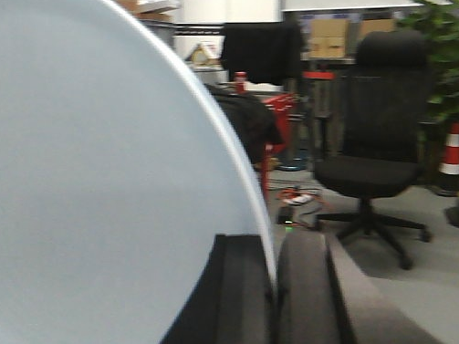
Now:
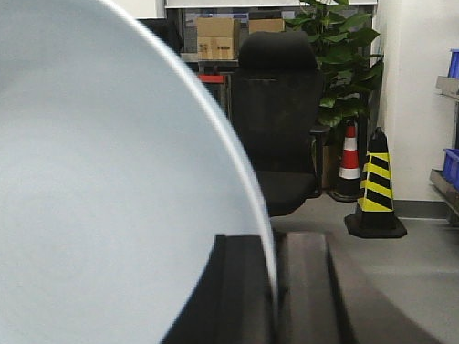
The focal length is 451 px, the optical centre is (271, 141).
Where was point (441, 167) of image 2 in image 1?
out of view
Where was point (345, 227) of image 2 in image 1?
[444, 218]
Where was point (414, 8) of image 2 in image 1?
out of view
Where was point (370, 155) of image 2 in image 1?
out of view
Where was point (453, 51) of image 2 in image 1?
out of view
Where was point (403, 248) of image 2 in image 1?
out of view
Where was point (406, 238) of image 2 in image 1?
out of view
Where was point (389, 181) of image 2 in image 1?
out of view
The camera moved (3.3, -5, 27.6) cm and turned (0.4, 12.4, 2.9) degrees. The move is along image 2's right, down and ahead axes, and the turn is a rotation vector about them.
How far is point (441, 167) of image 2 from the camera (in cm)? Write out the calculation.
Match in image 1: out of view, so can't triangulate
Depth ≈ 272.0 cm
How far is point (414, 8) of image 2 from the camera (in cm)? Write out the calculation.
Match in image 1: out of view, so can't triangulate
Depth ≈ 263.3 cm
